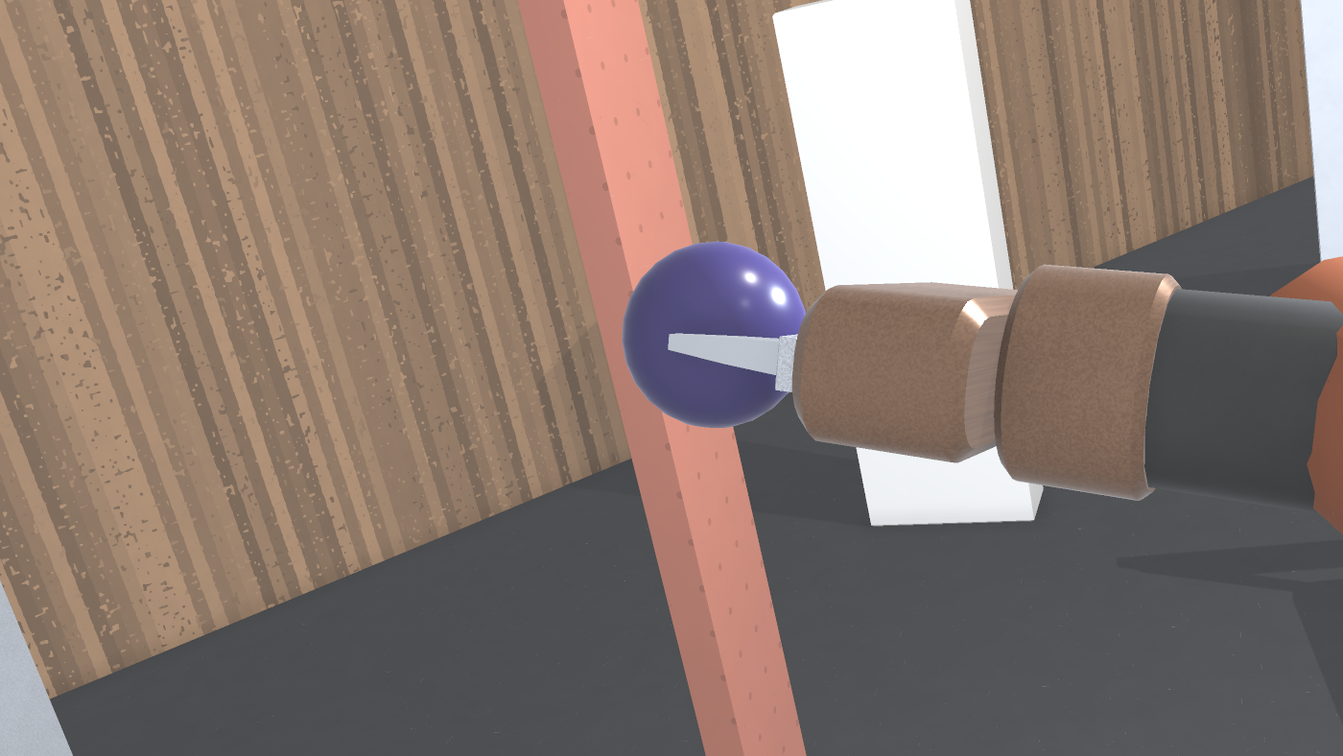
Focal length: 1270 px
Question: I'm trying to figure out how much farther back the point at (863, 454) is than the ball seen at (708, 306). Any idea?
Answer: The gap is 1.97 m.

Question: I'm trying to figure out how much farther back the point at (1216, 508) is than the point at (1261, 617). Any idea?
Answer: The gap is 0.34 m.

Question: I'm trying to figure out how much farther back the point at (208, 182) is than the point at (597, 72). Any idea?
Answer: The gap is 1.48 m.

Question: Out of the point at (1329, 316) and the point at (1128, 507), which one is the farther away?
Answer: The point at (1128, 507), by depth.

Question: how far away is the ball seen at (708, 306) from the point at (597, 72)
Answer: approx 0.68 m

